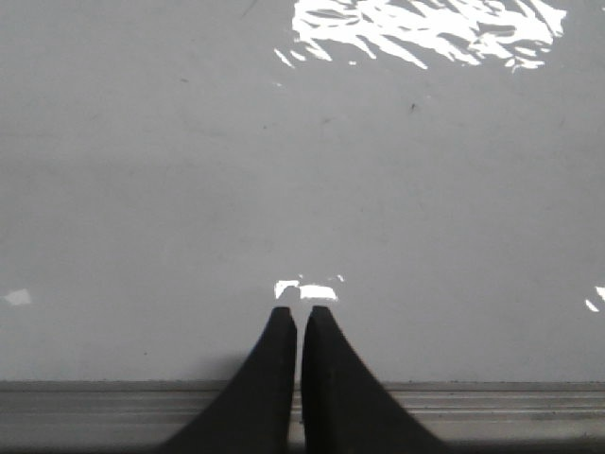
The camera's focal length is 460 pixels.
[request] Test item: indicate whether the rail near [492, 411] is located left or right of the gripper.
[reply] right
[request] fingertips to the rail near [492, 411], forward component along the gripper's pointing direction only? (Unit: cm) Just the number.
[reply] 1.8
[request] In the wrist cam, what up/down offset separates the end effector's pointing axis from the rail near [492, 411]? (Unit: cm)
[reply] down: 4.0
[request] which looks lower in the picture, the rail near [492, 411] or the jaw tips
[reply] the rail near [492, 411]
